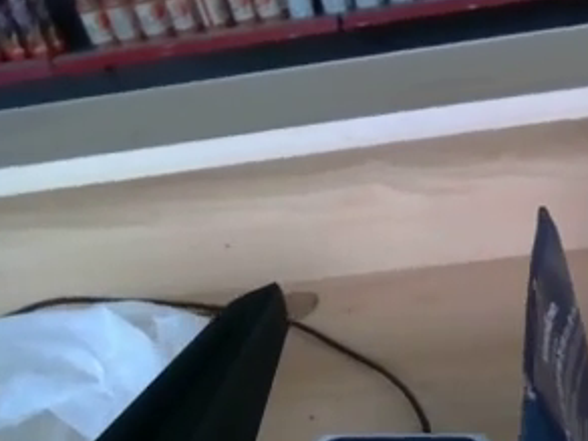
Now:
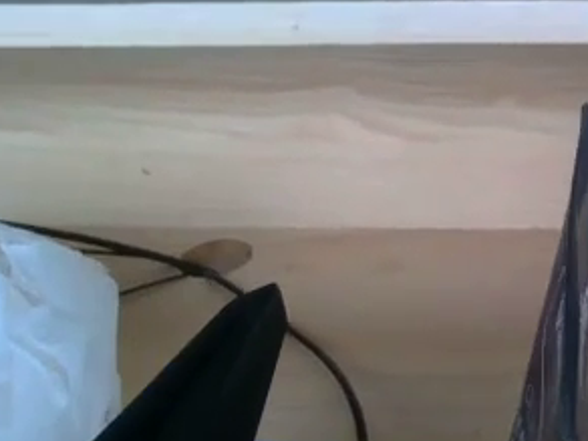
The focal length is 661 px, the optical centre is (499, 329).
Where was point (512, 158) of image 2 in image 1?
[517, 199]
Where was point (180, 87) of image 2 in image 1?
[251, 178]
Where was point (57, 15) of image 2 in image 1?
[178, 152]
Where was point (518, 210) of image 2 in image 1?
[528, 239]
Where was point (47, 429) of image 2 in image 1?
out of view
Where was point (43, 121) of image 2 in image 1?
[148, 217]
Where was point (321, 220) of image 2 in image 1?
[369, 266]
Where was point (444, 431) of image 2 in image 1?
[486, 421]
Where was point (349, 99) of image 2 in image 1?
[382, 170]
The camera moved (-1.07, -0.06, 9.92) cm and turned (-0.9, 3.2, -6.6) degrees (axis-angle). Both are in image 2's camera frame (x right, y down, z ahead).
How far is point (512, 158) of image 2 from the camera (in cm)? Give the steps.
Same point in image 1: (517, 199)
Lens distortion: small
With the camera's turn undone = (517, 199) rotated by (0.9, -3.2, 6.6) degrees = (496, 189)
Disparity in y = 189 − 158 = 31 px
Pixels from centre = 189 − 329 = -140 px
Depth = (focal length × move down − pixels from centre × move ahead) / disparity = (661 × (-0.06) − (-140) × 9.92) / 31 = (-39.66 − (-1388.8)) / 31 = 1349.14 / 31 = 43.5 cm
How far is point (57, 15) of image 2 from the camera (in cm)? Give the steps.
Same point in image 1: (178, 152)
Lens distortion: small
With the camera's turn undone = (178, 152) rotated by (0.9, -3.2, 6.6) degrees = (154, 96)
Disparity in x = 154 − 57 = 97 px
Pixels from centre = 154 − 499 = -345 px
Depth = (focal length × move right − pixels from centre × move ahead) / disparity = (661 × (-1.07) − (-345) × 9.92) / 97 = (-707.27 − (-3422.4)) / 97 = 2715.13 / 97 = 28.0 cm
